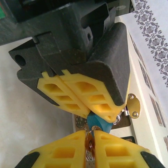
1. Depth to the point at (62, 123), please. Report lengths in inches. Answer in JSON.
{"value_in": 7.8}
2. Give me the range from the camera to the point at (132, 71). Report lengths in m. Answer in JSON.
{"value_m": 0.132}
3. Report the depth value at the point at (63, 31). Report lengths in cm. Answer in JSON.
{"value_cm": 4.4}
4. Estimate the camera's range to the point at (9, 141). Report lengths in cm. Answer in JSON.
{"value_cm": 14.6}
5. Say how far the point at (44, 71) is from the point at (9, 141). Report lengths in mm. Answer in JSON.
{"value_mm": 120}
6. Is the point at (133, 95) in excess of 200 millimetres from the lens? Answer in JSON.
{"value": false}
